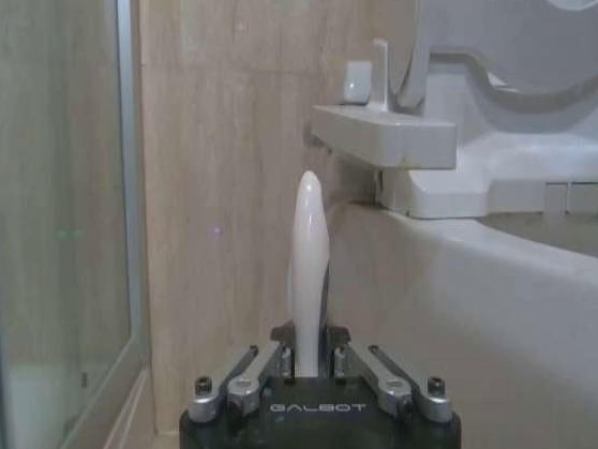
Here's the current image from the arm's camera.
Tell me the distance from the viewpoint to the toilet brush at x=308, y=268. 19.3 centimeters.
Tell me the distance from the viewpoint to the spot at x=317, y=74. 76.0 centimeters.
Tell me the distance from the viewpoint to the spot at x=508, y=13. 40.5 centimeters.
